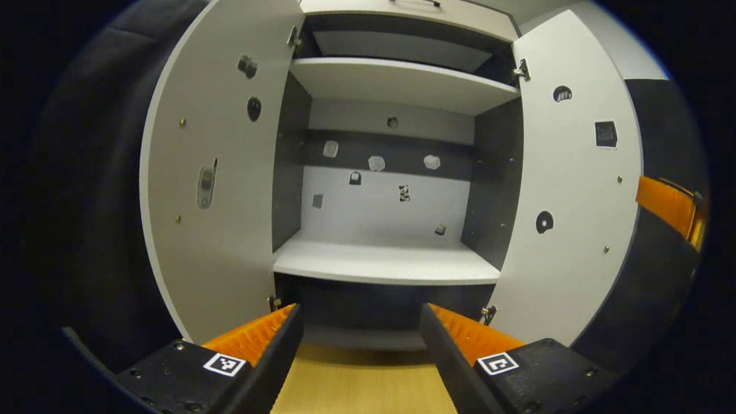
Length of the straight line joining the surface at column 509, row 111 and the surface at column 355, row 250 in meters? Roughly is fine. Return JSON.

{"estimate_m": 0.51}

Length of the straight line joining the surface at column 319, row 143 and the surface at column 474, row 64 in meters? Roughly is fine. Return JSON.

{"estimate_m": 0.55}

Length of the straight line joining the surface at column 345, row 40 and the surface at column 298, row 86 in meters? Roughly is fine. Return JSON.

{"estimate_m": 0.22}

